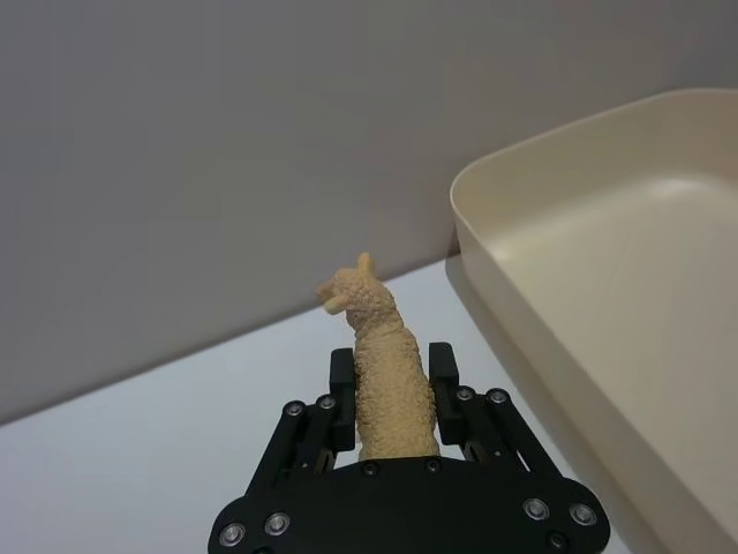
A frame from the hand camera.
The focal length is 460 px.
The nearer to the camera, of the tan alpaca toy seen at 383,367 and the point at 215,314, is the tan alpaca toy seen at 383,367.
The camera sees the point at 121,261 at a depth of 12 inches.
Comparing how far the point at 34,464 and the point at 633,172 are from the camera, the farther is the point at 633,172.
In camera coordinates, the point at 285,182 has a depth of 12 inches.
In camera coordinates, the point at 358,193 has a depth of 13 inches.
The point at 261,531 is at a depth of 4 inches.
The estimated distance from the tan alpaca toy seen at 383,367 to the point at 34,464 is 11 inches.
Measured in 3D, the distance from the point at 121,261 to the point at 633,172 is 16 inches.
